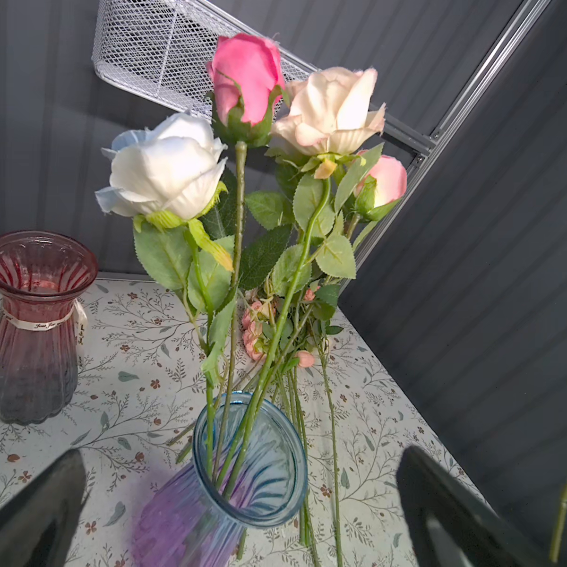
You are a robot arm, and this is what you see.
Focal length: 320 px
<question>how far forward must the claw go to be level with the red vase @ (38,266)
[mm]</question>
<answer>Approximately 261 mm</answer>
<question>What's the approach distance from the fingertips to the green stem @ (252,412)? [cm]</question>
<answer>Approximately 14.7 cm</answer>
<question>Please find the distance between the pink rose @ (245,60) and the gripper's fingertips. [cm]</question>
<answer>Approximately 20.2 cm</answer>
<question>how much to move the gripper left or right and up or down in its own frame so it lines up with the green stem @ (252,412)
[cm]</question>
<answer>Right 1.2 cm and down 13.8 cm</answer>
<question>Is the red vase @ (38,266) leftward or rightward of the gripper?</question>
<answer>Left</answer>
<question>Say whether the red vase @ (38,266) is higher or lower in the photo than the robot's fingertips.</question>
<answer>Higher</answer>
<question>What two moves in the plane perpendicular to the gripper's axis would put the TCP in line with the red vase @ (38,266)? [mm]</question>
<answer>Left 220 mm and down 53 mm</answer>
